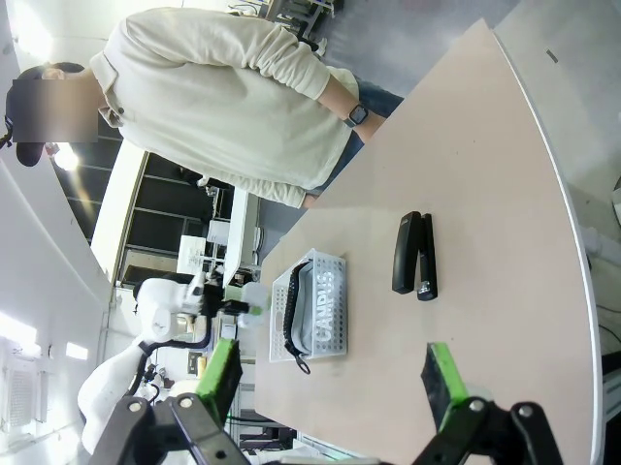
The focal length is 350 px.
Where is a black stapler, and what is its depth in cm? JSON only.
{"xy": [414, 239], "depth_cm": 44.9}
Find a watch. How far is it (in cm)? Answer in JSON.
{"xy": [359, 113], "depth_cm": 72.3}
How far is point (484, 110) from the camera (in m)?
0.394
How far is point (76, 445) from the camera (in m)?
3.180
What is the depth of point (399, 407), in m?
0.462
